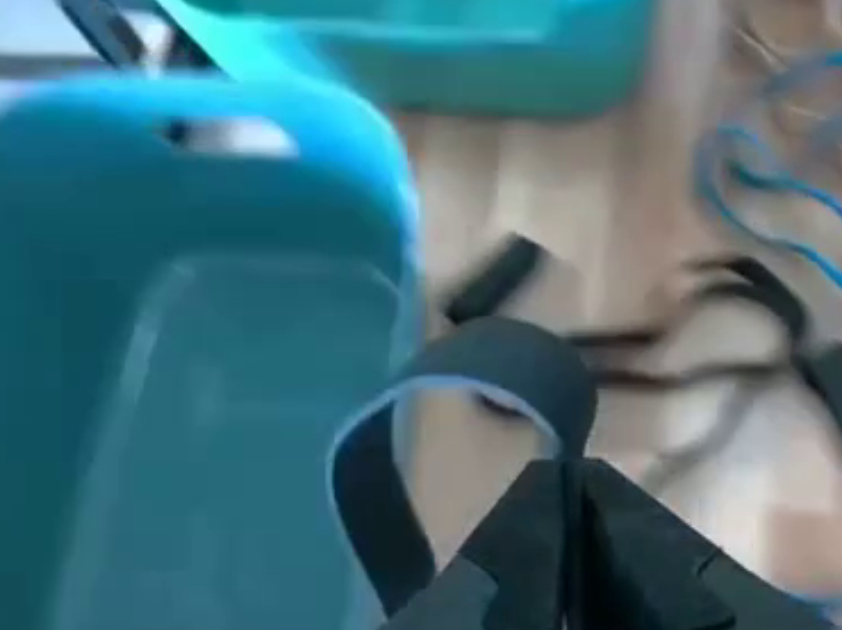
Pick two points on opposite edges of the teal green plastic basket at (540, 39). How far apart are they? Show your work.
Real size ≈ 22.5 cm
Opposite edges: (190, 34), (647, 34)
Size in the image = 647 - 190 = 457 px
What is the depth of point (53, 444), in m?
0.331
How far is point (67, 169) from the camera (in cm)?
31.4
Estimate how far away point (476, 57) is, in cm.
34.3
